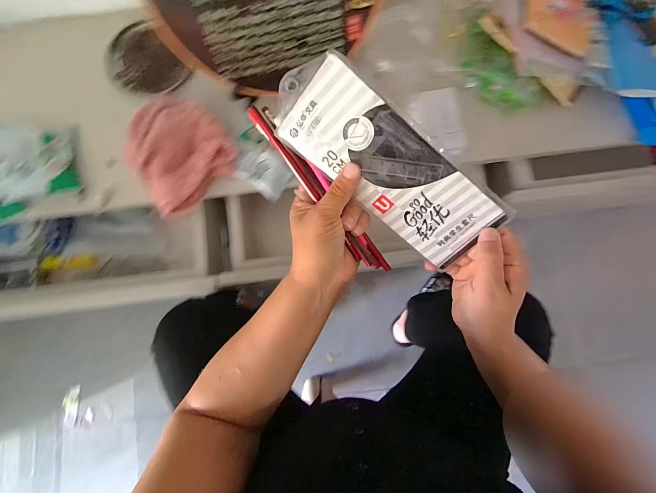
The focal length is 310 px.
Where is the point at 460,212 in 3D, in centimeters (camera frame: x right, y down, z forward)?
(12.3, -3.1, 28.9)

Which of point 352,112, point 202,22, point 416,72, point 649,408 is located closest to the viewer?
point 352,112

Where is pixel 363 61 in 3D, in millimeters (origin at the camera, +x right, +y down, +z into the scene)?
(52, -266, 448)

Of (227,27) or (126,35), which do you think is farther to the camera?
(126,35)

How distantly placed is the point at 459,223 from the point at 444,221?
1.4 cm

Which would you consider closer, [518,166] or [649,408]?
[518,166]

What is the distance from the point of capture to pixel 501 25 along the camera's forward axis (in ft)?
1.462

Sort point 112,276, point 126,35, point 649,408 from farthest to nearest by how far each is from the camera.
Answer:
point 649,408
point 112,276
point 126,35

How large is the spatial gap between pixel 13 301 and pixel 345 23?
754 millimetres

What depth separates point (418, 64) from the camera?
458 mm

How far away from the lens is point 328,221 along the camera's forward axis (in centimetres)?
27.7

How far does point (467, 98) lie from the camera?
1.640 ft

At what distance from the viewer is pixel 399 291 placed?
1.073m

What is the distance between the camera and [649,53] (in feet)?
1.448

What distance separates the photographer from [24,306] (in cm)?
57.6

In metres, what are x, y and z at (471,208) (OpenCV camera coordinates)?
(0.132, -0.035, 0.286)

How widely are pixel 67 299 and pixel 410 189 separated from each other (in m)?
0.679

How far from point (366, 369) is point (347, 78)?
0.720 metres

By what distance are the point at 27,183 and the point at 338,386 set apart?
729 millimetres

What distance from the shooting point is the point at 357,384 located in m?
0.773

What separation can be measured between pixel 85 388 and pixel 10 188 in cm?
70.7

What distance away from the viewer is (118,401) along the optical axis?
0.935 m

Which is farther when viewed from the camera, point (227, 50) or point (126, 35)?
point (126, 35)
